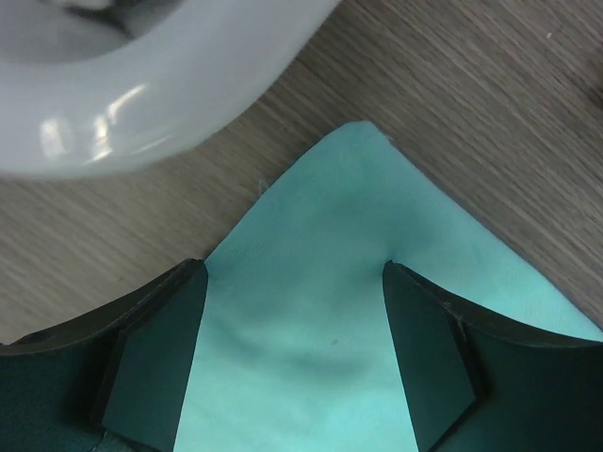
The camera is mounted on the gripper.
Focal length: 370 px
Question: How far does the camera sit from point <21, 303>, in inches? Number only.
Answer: 6.2

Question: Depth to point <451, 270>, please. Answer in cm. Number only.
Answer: 15.8

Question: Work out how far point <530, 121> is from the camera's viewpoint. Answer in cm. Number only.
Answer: 14.6

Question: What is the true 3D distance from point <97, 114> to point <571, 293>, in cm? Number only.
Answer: 21.3

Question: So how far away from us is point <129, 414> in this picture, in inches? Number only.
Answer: 3.2

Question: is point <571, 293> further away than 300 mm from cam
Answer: no

